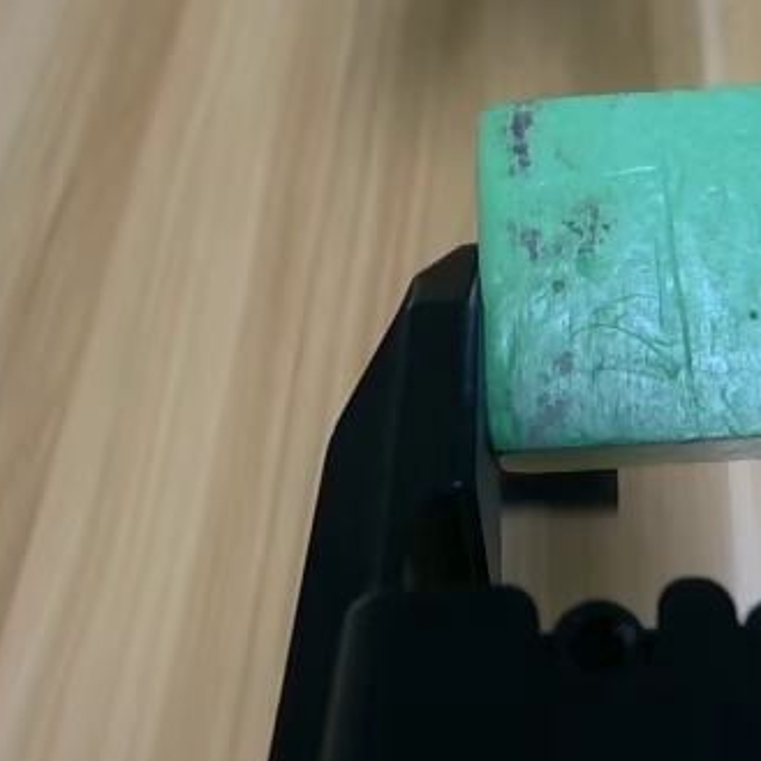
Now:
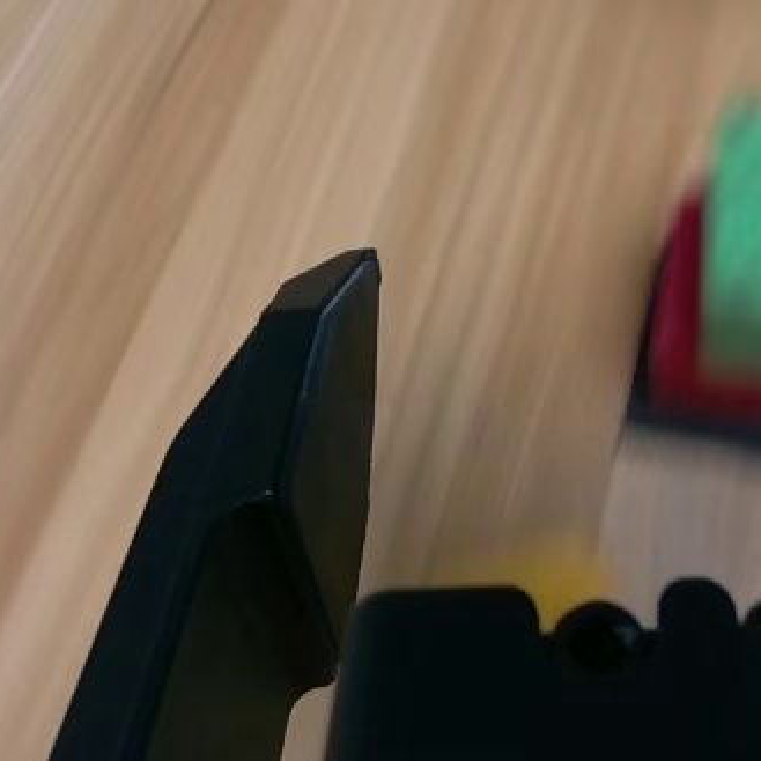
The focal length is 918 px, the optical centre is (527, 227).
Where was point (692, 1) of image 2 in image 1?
[465, 126]
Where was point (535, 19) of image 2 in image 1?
[337, 168]
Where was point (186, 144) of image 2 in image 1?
[56, 340]
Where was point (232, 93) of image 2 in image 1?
[89, 286]
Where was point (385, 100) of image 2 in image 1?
[221, 266]
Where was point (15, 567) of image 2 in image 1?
out of view
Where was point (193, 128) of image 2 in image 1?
[60, 324]
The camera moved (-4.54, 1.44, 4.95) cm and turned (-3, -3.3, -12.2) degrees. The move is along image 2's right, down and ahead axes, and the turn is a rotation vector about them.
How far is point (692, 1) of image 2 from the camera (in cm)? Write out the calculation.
In image 1: (465, 126)
Lens distortion: small
Corrected for the turn = (465, 126) rotated by (3, 3.3, 12.2) degrees = (545, 72)
Shift in x = 545 − 692 = -147 px
Pixels from centre = 545 − 527 = 18 px
Depth = (focal length × move right − pixels from centre × move ahead) ÷ shift = (918 × (-4.54) − 18 × 4.95) ÷ (-147) = (-4167.72 − 89.1) ÷ (-147) = -4256.82 ÷ (-147) = 29.0 cm
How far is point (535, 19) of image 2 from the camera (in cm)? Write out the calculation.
In image 1: (337, 168)
Lens distortion: small
Corrected for the turn = (337, 168) rotated by (3, 3.3, 12.2) degrees = (412, 88)
Shift in x = 412 − 535 = -123 px
Pixels from centre = 412 − 527 = -115 px
Depth = (focal length × move right − pixels from centre × move ahead) ÷ shift = (918 × (-4.54) − (-115) × 4.95) ÷ (-123) = (-4167.72 − (-569.25)) ÷ (-123) = -3598.47 ÷ (-123) = 29.3 cm
